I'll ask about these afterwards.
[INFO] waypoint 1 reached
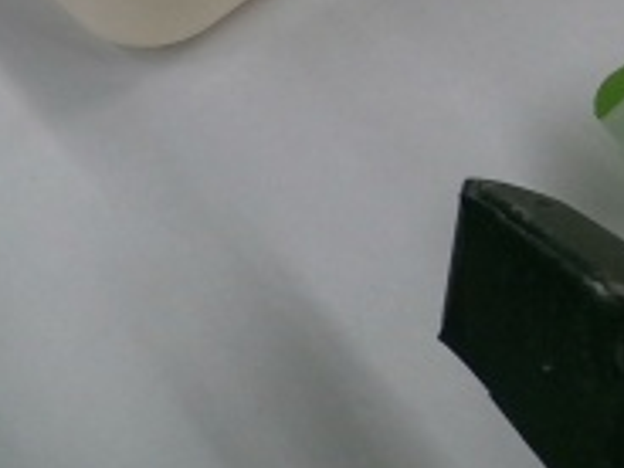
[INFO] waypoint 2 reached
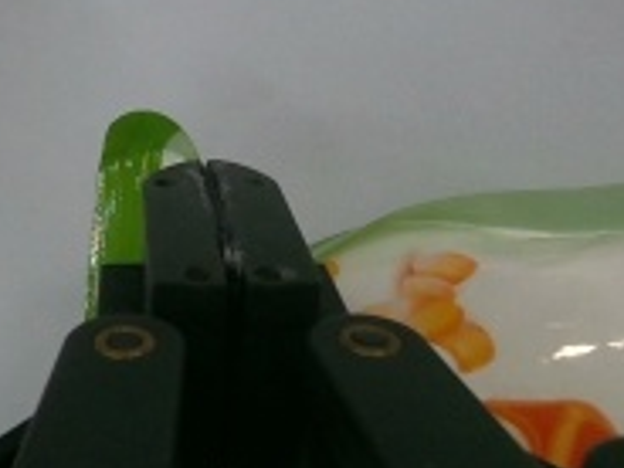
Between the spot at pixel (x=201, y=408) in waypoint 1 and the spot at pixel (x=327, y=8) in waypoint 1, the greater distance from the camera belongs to the spot at pixel (x=327, y=8) in waypoint 1.
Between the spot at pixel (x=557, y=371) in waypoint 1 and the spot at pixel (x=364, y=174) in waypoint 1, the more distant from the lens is the spot at pixel (x=364, y=174) in waypoint 1.
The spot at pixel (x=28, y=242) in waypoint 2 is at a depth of 139 mm.
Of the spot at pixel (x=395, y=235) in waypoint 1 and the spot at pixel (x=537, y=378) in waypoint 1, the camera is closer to the spot at pixel (x=537, y=378) in waypoint 1.
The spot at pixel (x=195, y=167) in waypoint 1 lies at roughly 160 mm from the camera.
